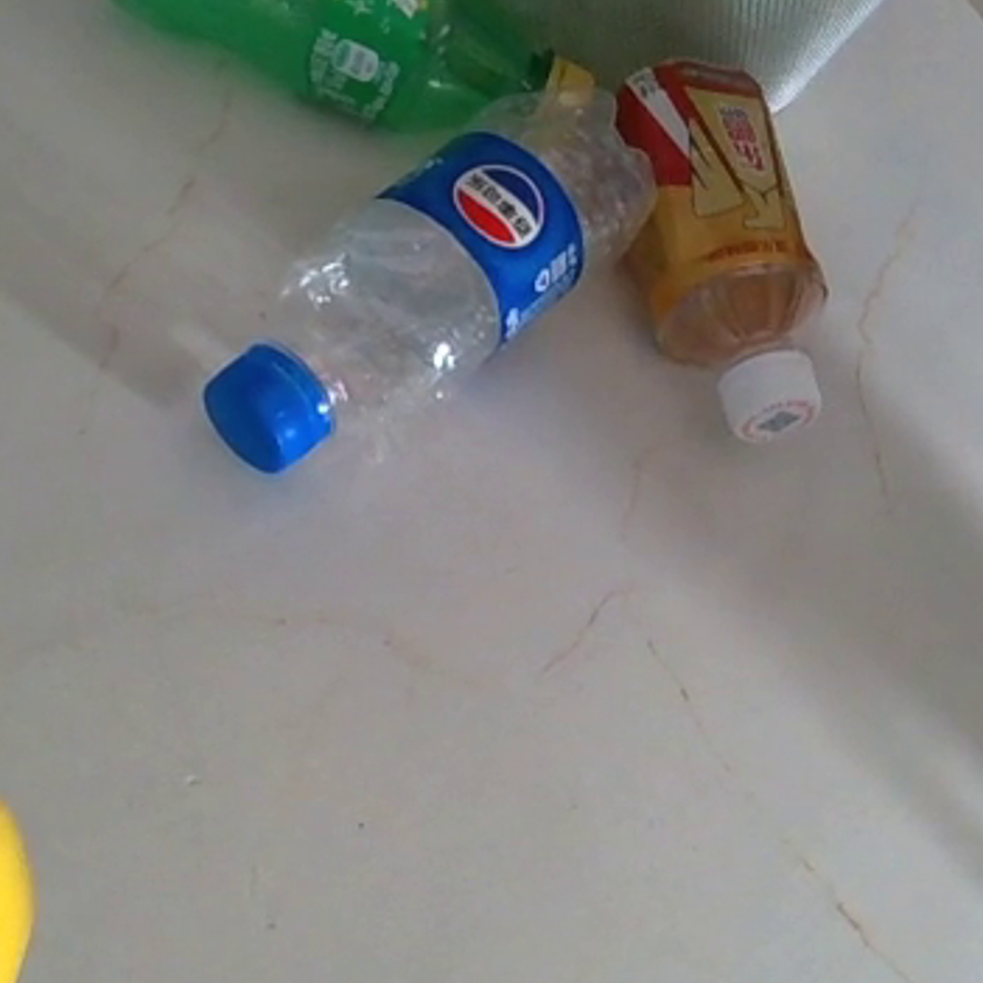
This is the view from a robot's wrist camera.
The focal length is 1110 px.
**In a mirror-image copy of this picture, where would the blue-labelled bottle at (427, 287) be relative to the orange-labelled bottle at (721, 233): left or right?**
Right

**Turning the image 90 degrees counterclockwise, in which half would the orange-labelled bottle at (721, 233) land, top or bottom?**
Top

